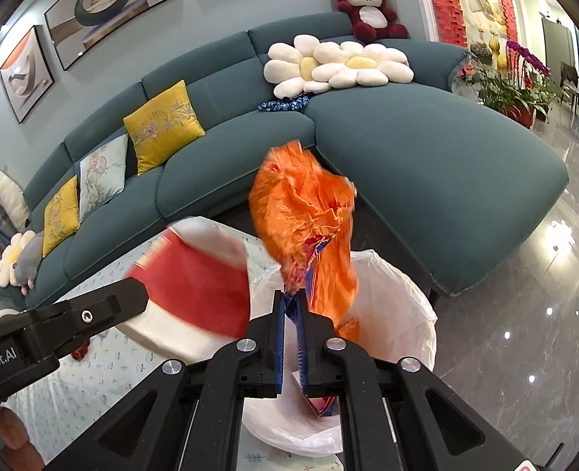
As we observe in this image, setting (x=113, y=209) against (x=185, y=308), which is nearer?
(x=185, y=308)

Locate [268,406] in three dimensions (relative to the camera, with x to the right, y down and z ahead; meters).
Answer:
(-0.025, 0.198, 0.226)

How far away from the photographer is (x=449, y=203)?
40.0cm

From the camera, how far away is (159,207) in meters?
0.862

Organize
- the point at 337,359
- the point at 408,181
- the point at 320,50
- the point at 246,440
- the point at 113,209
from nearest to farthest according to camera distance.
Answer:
the point at 337,359 → the point at 246,440 → the point at 408,181 → the point at 113,209 → the point at 320,50

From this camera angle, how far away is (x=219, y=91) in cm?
114.2

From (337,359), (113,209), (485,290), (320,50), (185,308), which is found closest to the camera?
(337,359)

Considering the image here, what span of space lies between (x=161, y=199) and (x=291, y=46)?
3.674ft

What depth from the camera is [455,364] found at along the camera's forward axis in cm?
49.9

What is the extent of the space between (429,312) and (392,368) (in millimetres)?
204

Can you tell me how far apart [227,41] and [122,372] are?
161.4 cm

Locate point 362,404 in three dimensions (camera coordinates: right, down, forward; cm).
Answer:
(2.0, 4.6, 5.1)

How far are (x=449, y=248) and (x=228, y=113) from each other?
123.1 cm

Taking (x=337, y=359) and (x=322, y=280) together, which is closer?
(x=337, y=359)

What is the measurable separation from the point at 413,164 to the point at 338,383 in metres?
0.553

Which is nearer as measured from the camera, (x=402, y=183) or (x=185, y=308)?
(x=185, y=308)

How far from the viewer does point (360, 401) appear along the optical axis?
0.052 m

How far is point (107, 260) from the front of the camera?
2.833 ft

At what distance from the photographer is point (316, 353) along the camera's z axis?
7.9cm

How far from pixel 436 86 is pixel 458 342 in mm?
1166

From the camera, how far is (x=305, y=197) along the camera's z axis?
12.6 cm

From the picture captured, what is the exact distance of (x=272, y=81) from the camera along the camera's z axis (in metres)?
1.148

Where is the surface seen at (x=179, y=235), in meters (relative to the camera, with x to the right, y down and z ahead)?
(-0.070, 0.000, 0.141)
